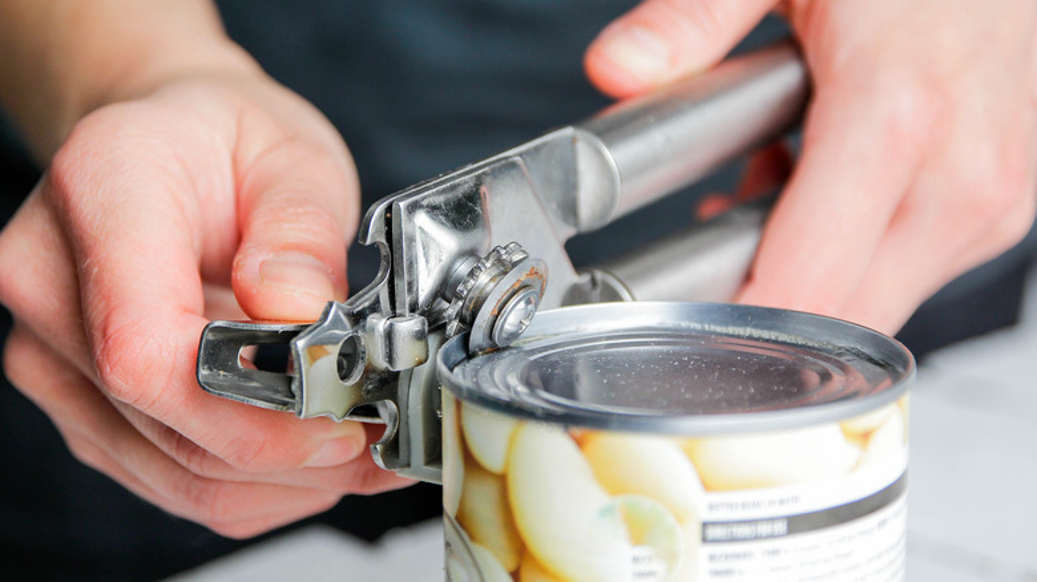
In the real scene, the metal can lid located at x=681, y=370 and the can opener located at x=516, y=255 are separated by 35 mm, point to point.
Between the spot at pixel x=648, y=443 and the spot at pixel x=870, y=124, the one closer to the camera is the spot at pixel x=648, y=443.
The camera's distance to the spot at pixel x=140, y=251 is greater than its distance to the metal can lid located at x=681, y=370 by 44 mm.
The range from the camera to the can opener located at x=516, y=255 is 263 mm.
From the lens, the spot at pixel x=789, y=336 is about 262 mm away.
